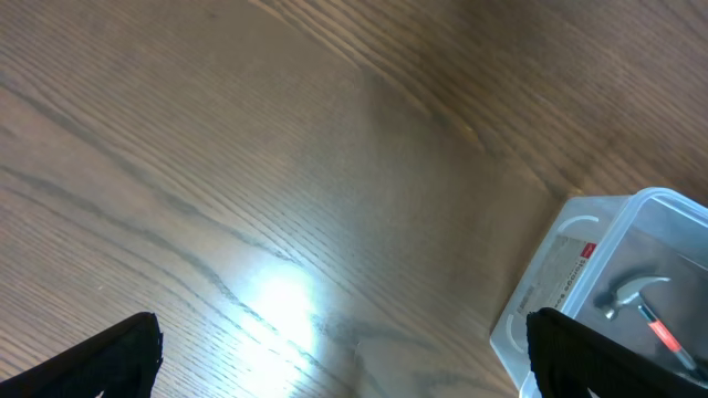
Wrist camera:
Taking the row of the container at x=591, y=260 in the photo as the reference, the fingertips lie below it.
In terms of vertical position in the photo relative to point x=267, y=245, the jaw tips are further down.
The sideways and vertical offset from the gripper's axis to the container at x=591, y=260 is 161 millimeters to the right and 72 millimeters down.
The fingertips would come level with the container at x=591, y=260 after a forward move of 131 millimeters.
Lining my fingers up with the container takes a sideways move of 161 millimeters to the right.
